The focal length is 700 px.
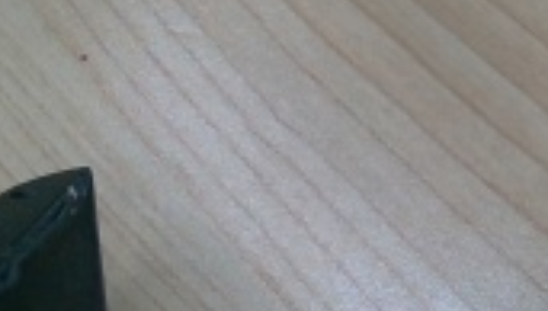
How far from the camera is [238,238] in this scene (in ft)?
0.354

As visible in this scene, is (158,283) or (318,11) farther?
(318,11)

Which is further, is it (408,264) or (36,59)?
(36,59)

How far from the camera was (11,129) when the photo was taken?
0.120 meters

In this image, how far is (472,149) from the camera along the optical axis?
0.369 ft

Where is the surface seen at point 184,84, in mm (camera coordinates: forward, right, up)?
(123, -15, 12)

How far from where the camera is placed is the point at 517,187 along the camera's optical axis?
0.357 feet

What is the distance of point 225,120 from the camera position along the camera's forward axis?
0.388ft

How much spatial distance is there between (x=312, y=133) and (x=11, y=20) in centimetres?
6.1

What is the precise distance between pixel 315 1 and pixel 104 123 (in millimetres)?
44

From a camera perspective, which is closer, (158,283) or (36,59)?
(158,283)

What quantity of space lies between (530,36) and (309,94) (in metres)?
0.041

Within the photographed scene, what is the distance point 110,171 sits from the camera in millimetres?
115

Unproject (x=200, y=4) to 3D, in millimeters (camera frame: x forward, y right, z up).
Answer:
(131, -13, 28)

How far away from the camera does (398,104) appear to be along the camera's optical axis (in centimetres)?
11.8

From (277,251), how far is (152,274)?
19 mm

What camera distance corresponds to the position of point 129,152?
11.7 centimetres

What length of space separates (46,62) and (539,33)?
8.9 cm

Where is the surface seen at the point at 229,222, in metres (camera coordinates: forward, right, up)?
(0.109, -0.007, -0.010)

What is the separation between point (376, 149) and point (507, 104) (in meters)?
0.024

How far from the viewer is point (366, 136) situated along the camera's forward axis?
0.115 meters
